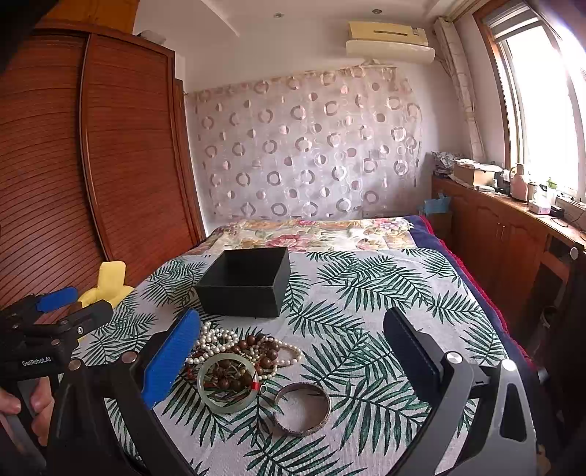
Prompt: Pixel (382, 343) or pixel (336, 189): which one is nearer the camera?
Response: pixel (382, 343)

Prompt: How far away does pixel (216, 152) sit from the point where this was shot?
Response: 2.12 m

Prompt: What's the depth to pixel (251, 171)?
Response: 2.16 m

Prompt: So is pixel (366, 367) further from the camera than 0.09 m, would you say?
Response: yes

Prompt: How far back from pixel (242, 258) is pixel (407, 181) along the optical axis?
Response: 1.50 m

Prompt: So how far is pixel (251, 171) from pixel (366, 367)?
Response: 2.20 m

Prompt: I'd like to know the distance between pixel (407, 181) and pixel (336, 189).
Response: 0.71 m

